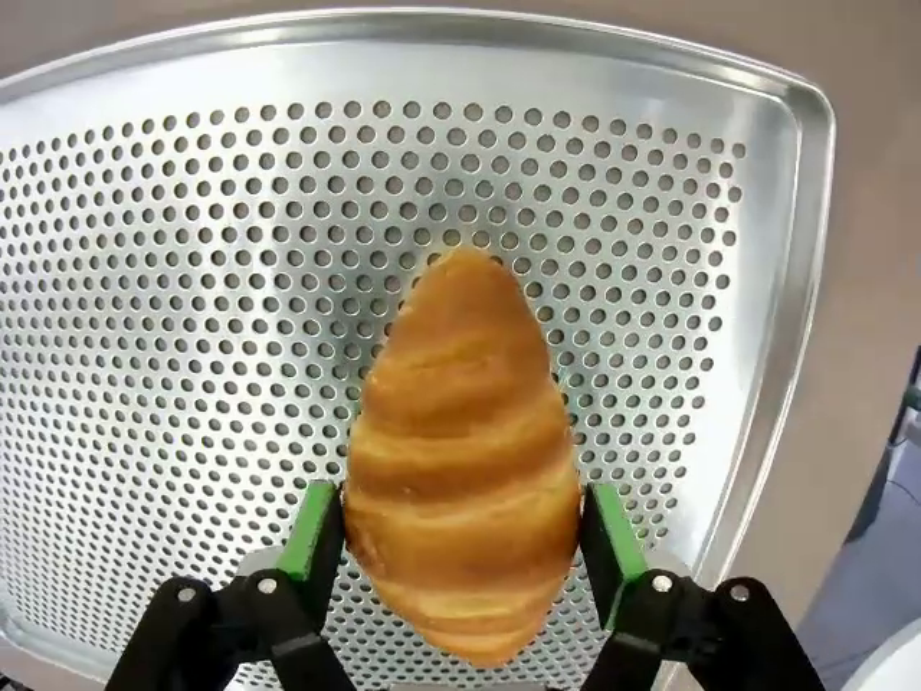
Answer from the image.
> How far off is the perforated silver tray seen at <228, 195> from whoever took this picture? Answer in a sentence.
In this image, the depth of the perforated silver tray seen at <228, 195> is roughly 13.8cm.
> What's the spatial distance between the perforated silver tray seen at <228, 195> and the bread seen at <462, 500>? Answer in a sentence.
Measured point to point, the perforated silver tray seen at <228, 195> and the bread seen at <462, 500> are 10.8cm apart.
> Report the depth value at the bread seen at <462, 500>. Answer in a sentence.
Measured from the camera, the bread seen at <462, 500> is 12.2cm away.
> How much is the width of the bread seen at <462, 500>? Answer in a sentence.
A gripper closing on the bread seen at <462, 500> needs an opening of about 5.8cm.
